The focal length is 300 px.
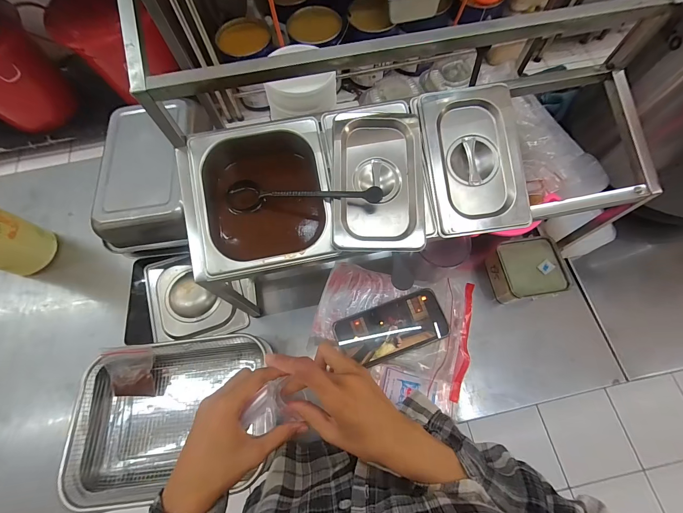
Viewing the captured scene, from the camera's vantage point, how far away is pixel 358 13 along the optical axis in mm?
1517

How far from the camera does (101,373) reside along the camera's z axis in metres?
0.502

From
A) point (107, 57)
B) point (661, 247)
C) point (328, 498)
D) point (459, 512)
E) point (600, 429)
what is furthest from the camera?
point (107, 57)

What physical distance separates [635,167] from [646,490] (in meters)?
1.402

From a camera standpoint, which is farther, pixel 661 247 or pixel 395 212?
pixel 661 247

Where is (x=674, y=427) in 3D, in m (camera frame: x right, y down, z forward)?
(1.361, 0.698, 1.237)

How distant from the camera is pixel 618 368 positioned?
0.518m

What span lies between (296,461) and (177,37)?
65.39 inches

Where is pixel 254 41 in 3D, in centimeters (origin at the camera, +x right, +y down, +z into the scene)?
(-44.3, -109.3, 153.8)

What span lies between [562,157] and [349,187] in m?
0.404

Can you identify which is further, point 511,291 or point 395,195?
point 511,291

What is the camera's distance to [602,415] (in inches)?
47.74

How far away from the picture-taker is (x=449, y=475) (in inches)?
11.11

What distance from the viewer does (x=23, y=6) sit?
4.829ft

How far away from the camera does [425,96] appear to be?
1.212ft

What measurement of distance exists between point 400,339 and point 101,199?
54.4cm

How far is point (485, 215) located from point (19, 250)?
0.784m

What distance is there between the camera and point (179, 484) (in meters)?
0.275

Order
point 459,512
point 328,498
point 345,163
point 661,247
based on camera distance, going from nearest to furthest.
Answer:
point 459,512, point 328,498, point 345,163, point 661,247

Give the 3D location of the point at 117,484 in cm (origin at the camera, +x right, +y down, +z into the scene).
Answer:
(-33.8, 34.4, 45.7)

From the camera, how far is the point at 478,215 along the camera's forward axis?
360 millimetres

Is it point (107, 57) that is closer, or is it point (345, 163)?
point (345, 163)

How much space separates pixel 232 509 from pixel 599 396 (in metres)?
1.453
